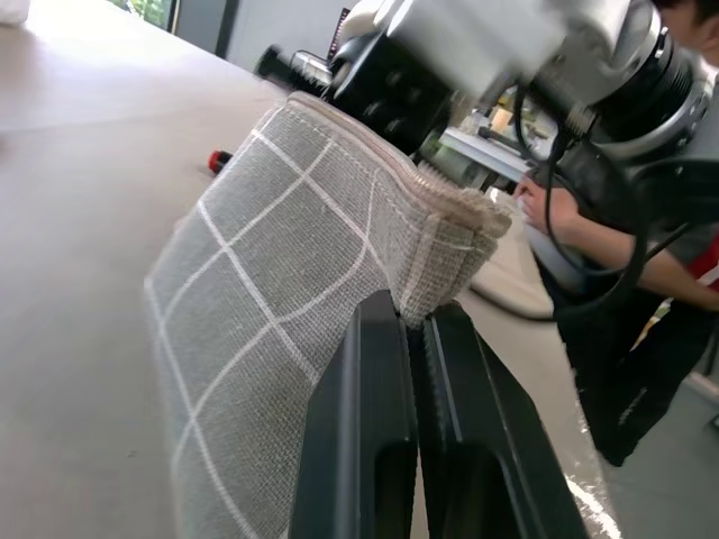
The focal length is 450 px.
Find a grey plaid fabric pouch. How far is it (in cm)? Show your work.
Position in the image: (318, 219)
Endpoints: (171, 463), (399, 153)
Size in the image = √((399 − 171)² + (463 − 153)²) = 385 px
True size ≈ 10.6 cm
Depth = focal length × true size ÷ size in the image = 450 × 10.6 ÷ 385 = 12.4 cm
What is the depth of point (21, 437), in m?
0.12
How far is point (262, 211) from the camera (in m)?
0.14
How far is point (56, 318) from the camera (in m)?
0.16
